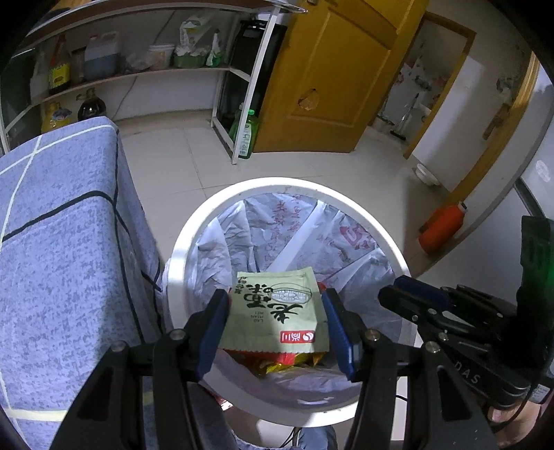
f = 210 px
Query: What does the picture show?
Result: A black gripper holds a pale packet over a round, lined bin, with a blue-covered surface on the left and a wooden door and shelves behind.
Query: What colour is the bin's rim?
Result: The bin's rim is white.
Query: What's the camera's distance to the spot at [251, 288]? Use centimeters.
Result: About 12.0 cm
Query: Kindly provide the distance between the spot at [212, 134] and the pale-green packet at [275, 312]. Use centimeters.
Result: About 112.3 cm
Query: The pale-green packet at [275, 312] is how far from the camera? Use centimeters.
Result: About 11.0 cm
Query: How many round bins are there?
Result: There is one round bin.
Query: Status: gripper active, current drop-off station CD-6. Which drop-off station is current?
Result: Station CD-6.
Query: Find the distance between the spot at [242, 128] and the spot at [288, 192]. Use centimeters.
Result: About 66.0 cm
